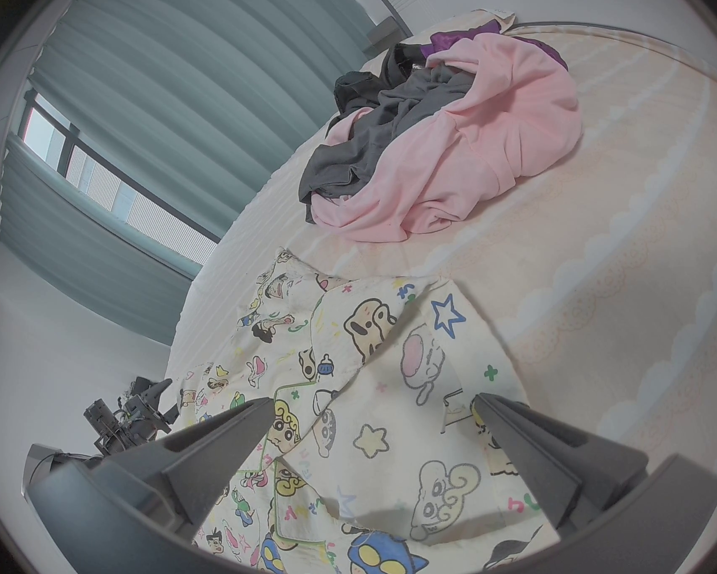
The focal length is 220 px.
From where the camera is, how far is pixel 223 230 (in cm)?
144.1

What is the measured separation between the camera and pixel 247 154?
1.149 metres

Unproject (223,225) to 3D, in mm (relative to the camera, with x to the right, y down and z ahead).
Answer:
(-989, -449, 1417)

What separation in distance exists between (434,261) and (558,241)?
93mm

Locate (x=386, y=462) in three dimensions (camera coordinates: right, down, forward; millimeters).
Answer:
(16, 109, 111)

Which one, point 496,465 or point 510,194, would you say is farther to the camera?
point 510,194

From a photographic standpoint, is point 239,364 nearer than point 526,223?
No

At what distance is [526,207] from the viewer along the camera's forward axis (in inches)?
5.21

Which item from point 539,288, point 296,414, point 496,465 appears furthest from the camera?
point 296,414

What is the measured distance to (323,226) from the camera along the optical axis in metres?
0.273

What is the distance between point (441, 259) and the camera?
0.533ft

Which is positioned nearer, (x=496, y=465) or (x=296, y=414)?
(x=496, y=465)

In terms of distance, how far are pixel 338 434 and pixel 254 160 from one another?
1527 mm

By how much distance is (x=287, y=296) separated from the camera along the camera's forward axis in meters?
0.224

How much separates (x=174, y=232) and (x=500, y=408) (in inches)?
80.26

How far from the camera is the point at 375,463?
11.4 centimetres

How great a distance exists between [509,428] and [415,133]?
20.2 centimetres

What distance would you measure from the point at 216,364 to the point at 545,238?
386mm

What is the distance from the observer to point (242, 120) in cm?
100.5

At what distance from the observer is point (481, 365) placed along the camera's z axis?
0.105m

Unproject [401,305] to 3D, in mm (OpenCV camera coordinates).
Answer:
(27, 11, 136)

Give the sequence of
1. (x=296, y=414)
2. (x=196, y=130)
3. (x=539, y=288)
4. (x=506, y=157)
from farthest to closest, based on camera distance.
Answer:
(x=196, y=130), (x=296, y=414), (x=506, y=157), (x=539, y=288)

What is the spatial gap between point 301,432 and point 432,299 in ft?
0.507
